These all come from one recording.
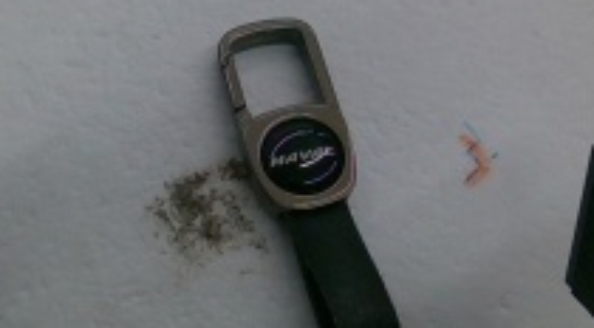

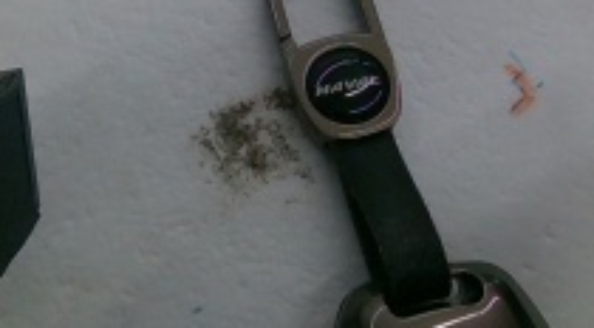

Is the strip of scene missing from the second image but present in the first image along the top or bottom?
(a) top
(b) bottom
(a) top
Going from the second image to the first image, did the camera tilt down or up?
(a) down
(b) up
(b) up
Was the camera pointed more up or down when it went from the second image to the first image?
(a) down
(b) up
(b) up
